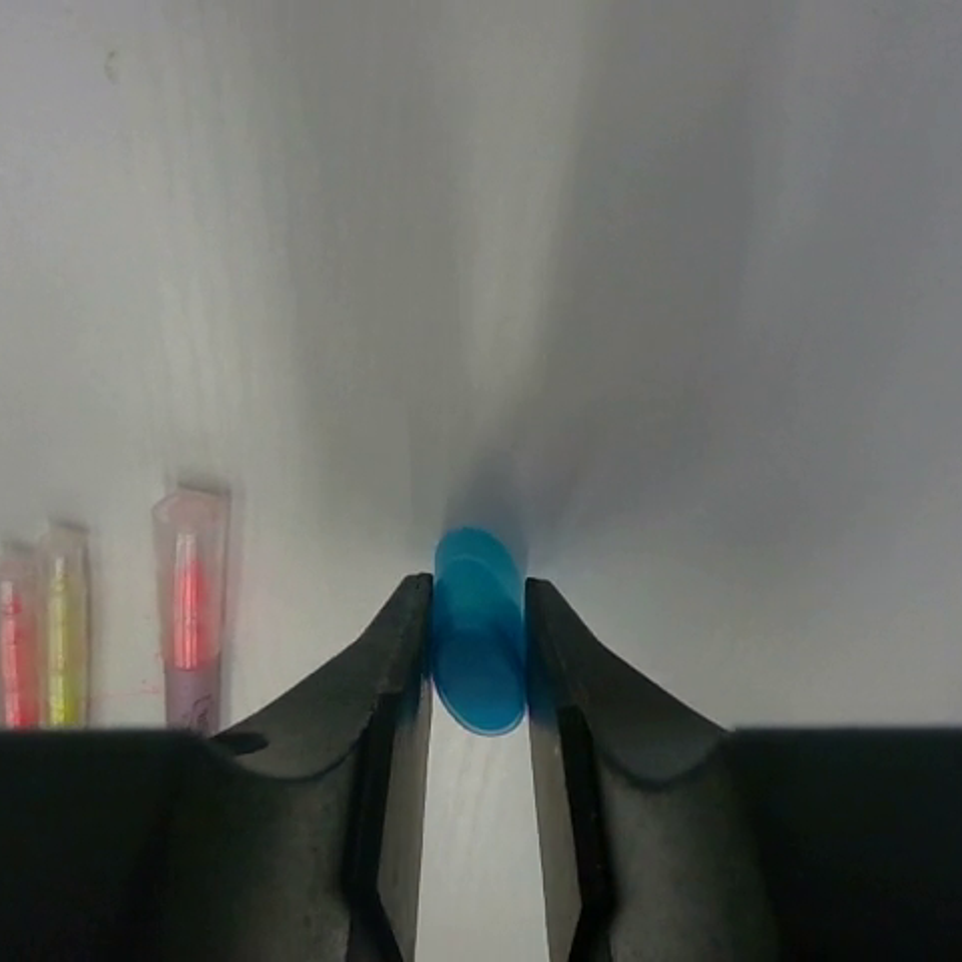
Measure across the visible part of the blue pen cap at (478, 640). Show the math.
Actual size: about 3.8 cm
Endpoints: (478, 530), (478, 732)
Apparent size = 732 - 530 = 202 px
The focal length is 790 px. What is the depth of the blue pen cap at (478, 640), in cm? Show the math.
Depth = focal length * actual size / apparent size = 790 * 3.8 / 202 = 14.9 cm
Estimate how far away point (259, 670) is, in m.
0.179
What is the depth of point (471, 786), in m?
0.199
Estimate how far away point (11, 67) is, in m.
0.112
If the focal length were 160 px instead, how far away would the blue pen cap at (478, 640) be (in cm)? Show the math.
Depth = focal length * actual size / apparent size = 160 * 3.8 / 202 = 3.0 cm
